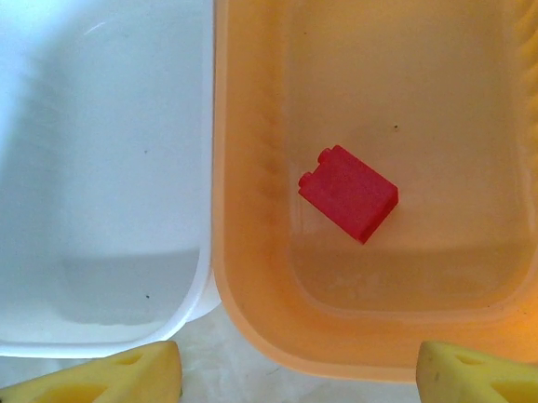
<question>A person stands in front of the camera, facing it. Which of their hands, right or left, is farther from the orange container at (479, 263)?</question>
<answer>Right.</answer>
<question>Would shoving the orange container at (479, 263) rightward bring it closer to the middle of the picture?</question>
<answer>No.</answer>
